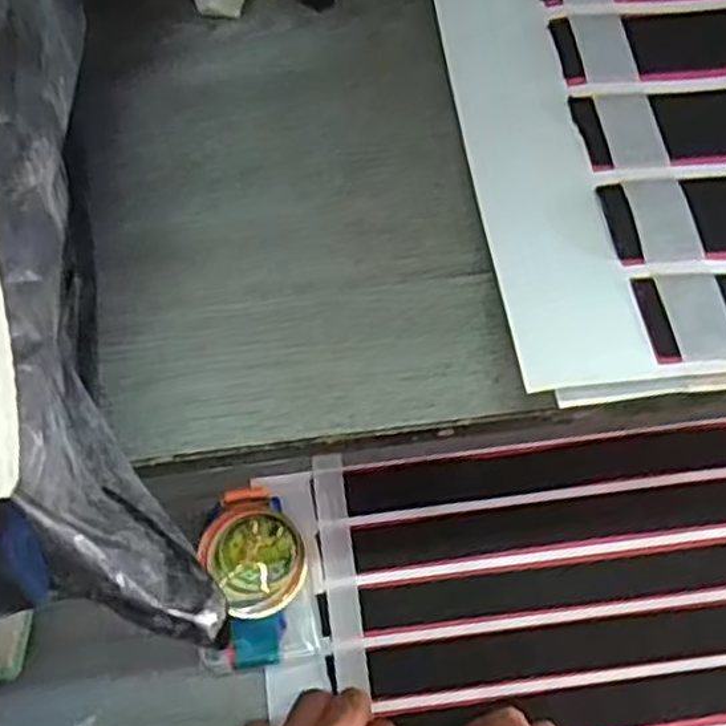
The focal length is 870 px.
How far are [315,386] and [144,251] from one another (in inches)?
2.86

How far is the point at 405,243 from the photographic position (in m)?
0.280

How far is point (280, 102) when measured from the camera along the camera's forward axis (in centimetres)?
30.0

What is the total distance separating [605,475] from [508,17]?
38.0 centimetres

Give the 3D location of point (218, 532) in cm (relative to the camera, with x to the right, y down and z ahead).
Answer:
(-8.5, 10.0, 51.4)

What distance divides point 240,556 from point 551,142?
1.082 ft

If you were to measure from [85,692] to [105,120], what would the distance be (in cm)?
34.0

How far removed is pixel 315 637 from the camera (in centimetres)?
50.9

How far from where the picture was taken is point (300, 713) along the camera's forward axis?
44.9 centimetres

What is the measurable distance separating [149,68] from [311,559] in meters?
0.312

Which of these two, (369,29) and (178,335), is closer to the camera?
(178,335)

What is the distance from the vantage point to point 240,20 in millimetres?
317

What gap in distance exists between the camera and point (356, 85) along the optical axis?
0.302 meters

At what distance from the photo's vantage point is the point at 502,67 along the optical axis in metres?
0.290

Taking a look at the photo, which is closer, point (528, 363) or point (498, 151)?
point (528, 363)

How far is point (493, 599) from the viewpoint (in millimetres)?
627

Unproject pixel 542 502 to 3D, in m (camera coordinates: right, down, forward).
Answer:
(0.125, 0.097, 0.611)

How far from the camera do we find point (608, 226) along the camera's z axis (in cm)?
26.0

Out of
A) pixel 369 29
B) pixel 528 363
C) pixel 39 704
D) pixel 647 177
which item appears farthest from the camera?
pixel 39 704

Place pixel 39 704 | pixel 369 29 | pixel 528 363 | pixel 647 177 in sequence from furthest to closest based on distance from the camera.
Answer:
pixel 39 704 > pixel 369 29 > pixel 647 177 > pixel 528 363

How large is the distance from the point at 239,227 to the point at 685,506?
43.1 cm

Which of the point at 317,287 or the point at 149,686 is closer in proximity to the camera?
the point at 317,287

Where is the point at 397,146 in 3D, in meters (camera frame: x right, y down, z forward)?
(0.012, -0.073, 0.292)
